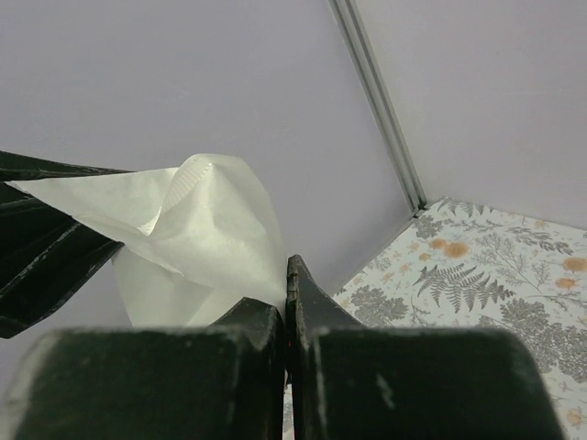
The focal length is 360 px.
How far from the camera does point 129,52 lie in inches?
19.72

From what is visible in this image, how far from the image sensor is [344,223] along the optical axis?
766 millimetres

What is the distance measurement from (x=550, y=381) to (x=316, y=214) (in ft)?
1.468

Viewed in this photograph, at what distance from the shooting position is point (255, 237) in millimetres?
117

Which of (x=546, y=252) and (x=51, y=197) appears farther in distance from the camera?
(x=546, y=252)

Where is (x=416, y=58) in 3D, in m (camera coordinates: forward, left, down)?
(0.604, -0.211, -0.276)

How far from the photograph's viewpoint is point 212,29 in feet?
1.795

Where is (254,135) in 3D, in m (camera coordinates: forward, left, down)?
(0.622, 0.065, -0.149)

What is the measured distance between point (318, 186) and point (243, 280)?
61.6 centimetres

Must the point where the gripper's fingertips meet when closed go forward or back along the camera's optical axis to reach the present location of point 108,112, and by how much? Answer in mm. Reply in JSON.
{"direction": "forward", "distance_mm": 356}

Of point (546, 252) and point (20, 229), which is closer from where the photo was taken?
point (20, 229)

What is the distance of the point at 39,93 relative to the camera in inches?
18.13

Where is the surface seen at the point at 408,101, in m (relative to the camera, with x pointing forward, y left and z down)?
(0.682, -0.222, -0.229)

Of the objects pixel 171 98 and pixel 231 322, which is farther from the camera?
pixel 171 98

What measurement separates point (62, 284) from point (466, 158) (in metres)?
0.679

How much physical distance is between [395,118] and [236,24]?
0.361m

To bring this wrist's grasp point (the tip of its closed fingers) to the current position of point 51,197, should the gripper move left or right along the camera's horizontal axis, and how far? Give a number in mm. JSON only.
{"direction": "left", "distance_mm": 81}

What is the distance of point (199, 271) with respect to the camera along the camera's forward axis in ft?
0.381

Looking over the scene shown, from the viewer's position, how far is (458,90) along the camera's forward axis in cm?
58.2

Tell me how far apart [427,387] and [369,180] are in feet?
2.501

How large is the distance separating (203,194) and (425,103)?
631 mm

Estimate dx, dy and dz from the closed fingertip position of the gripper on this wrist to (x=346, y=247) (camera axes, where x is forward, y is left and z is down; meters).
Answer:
(0.634, -0.120, 0.040)

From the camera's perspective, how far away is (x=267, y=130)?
0.631m

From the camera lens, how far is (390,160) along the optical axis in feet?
2.580

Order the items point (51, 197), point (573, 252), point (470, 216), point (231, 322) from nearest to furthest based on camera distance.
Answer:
point (231, 322) < point (51, 197) < point (573, 252) < point (470, 216)

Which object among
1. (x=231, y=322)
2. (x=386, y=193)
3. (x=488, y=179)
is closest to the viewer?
(x=231, y=322)

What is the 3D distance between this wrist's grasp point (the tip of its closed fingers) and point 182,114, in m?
0.477
